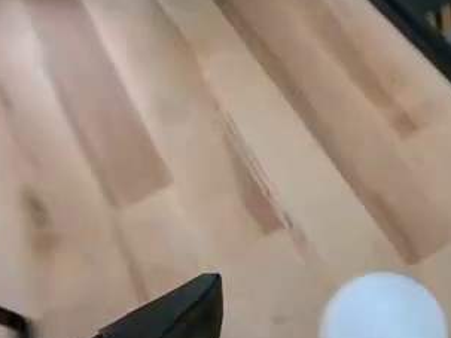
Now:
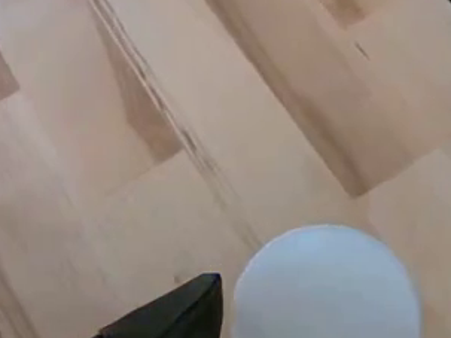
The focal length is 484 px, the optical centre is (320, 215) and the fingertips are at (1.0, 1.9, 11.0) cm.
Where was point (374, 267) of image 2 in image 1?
[417, 302]
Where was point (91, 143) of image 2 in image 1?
[219, 222]
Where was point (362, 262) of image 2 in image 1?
[409, 297]
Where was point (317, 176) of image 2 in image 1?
[382, 250]
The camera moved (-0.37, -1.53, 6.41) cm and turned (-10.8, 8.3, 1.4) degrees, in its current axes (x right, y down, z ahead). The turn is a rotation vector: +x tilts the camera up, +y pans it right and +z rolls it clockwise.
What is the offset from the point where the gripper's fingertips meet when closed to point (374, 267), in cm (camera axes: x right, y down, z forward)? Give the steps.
Match in image 1: (417, 302)
Lens distortion: small
With the camera's turn undone = (417, 302) rotated by (10.8, -8.3, -1.4) degrees = (345, 208)
Disparity in y = 208 − 267 = -59 px
Pixels from centre = 208 − 215 = -7 px
Depth = (focal length × move down − pixels from centre × move ahead) ÷ disparity = (484 × (-1.53) − (-7) × 6.41) ÷ (-59) = (-740.52 − (-44.87)) ÷ (-59) = -695.65 ÷ (-59) = 11.8 cm
Right of the camera = (x − centre x) × depth ÷ focal length = (374 − 320) × 11.8 ÷ 484 = 1.3 cm
Down from the camera = (y − centre y) × depth ÷ focal length = (267 − 215) × 11.8 ÷ 484 = 1.3 cm
Offset = (right, down, depth) − fingertips = (1.3, 1.3, 11.8) − (1.0, 1.9, 11.0) = (0.3, -0.6, 0.8) cm
Between the fingers? maybe
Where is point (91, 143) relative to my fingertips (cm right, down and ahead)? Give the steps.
Match in image 1: (219, 222)
Lens distortion: small
With the camera's turn undone = (219, 222) rotated by (10.8, -8.3, -1.4) degrees = (140, 132)
Disparity in x = 140 − 91 = 49 px
Pixels from centre = 140 − 320 = -180 px
Depth = (focal length × move right − pixels from centre × move ahead) ÷ disparity = (484 × (-0.37) − (-180) × 6.41) ÷ 49 = (-179.08 − (-1153.8)) ÷ 49 = 974.72 ÷ 49 = 19.9 cm
Right of the camera = (x − centre x) × depth ÷ focal length = (91 − 320) × 19.9 ÷ 484 = -9.4 cm
Down from the camera = (y − centre y) × depth ÷ focal length = (143 − 215) × 19.9 ÷ 484 = -3.0 cm
Offset = (right, down, depth) − fingertips = (-9.4, -3.0, 19.9) − (1.0, 1.9, 11.0) = (-10.4, -4.9, 8.9) cm
Between the fingers? no
